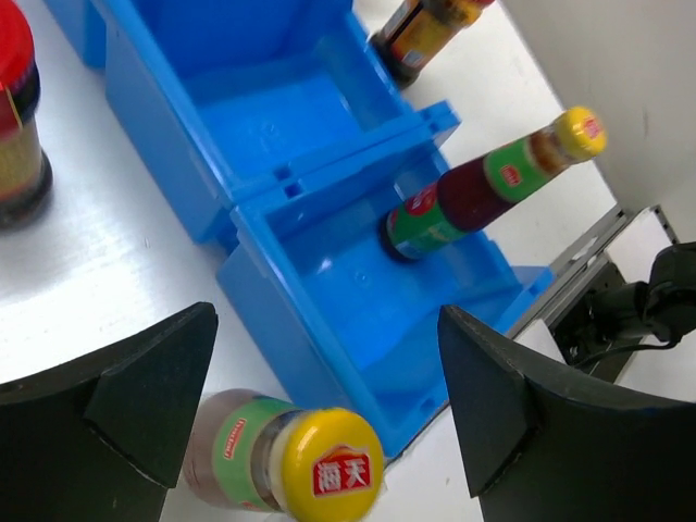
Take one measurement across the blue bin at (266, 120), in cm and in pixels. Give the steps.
True size ~ 19.9 cm
Opposite edges: (220, 243), (444, 103)
Apparent size = sqrt((444 - 220)**2 + (243 - 103)**2) = 264 px
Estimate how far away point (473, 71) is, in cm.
56.1
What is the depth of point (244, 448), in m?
0.15
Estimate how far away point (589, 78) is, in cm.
71.3
